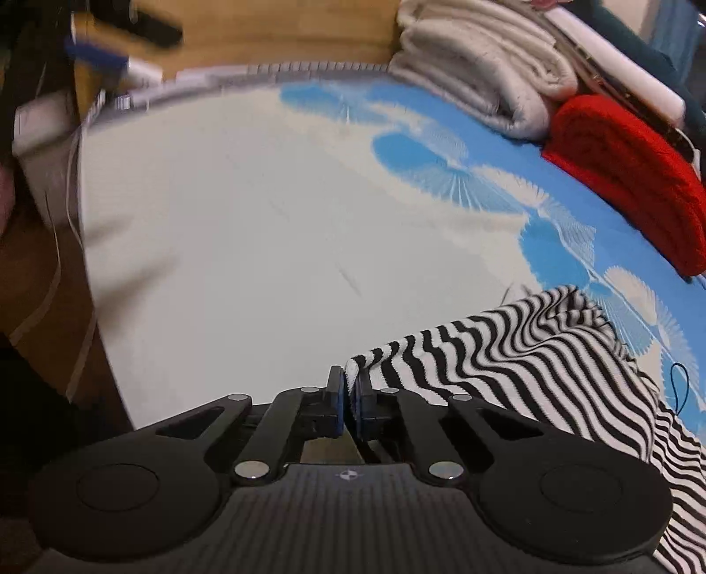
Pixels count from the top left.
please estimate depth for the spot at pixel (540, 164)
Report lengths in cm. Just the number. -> 67.7
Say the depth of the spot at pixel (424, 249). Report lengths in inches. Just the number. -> 13.4
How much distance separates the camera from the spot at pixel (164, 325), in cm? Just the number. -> 22.5
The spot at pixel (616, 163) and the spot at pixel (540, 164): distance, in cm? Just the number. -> 21.6
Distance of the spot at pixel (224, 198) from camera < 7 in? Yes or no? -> no
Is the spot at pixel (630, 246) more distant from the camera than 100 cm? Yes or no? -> no
